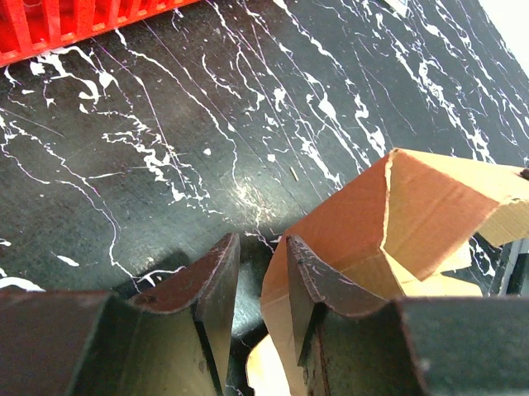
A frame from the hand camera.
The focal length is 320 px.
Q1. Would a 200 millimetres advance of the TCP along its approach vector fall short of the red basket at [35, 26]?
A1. No.

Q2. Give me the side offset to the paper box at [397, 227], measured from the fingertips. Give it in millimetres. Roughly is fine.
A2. 56 millimetres right.

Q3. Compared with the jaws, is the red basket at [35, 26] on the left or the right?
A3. Left.

